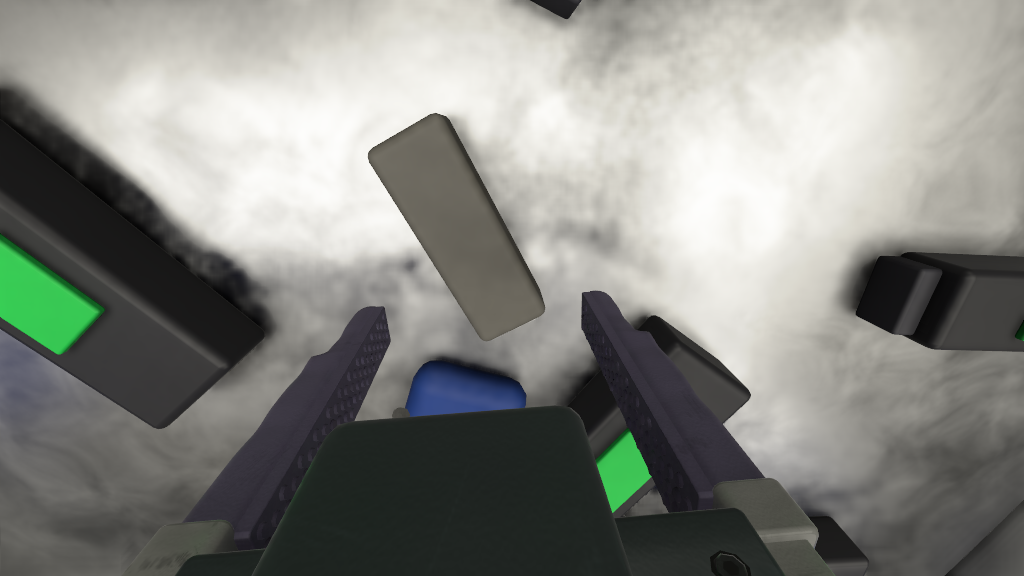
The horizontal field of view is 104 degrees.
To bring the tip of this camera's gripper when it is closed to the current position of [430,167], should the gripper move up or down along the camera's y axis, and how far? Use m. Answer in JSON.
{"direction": "up", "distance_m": 0.080}

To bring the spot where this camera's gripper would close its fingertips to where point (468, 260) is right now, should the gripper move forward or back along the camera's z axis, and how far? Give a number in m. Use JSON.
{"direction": "forward", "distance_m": 0.078}

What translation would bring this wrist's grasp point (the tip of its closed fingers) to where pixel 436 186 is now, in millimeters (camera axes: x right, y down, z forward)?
(-32, -70, 61)

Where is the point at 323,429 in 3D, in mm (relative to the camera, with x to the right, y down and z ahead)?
(-48, 36, 101)

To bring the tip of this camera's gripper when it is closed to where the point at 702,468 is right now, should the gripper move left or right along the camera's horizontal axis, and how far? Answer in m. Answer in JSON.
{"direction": "right", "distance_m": 0.049}

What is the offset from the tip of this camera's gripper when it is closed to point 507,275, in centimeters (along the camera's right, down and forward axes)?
(0.8, -2.0, 8.3)

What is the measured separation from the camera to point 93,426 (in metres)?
0.323

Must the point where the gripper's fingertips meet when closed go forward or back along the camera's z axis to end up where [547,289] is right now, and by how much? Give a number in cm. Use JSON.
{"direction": "forward", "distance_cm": 13.1}

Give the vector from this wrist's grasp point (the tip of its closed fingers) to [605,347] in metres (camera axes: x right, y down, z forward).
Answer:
(0.042, 0.008, -0.036)

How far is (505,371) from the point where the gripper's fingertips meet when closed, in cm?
16.6

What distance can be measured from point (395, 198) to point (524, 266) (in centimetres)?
8.8

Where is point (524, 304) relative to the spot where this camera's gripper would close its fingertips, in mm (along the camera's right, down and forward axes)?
(19, -1, 91)

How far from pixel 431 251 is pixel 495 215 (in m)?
0.045

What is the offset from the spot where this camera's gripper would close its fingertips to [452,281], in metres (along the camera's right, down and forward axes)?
(-0.026, -0.016, 0.082)

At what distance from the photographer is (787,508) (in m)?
0.068

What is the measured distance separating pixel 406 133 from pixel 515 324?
13.2 centimetres

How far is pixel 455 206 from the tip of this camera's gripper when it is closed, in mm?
91

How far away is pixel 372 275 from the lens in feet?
0.945

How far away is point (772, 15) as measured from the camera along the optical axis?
0.789ft

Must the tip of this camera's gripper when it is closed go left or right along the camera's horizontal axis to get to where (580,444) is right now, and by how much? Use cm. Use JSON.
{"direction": "right", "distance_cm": 1.9}
